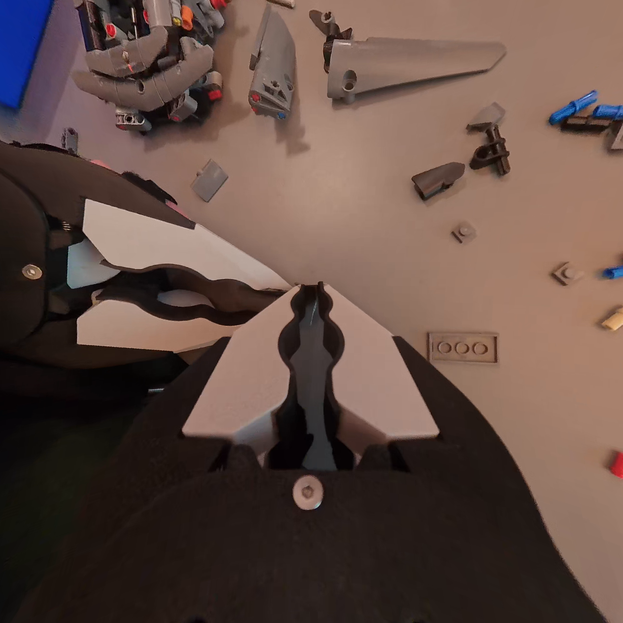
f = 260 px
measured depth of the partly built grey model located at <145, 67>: 16.1 centimeters
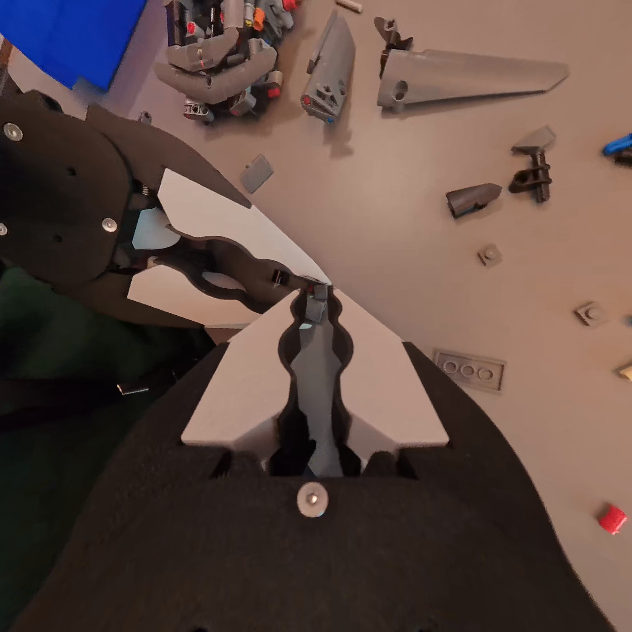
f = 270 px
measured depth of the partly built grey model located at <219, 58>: 17.4 centimeters
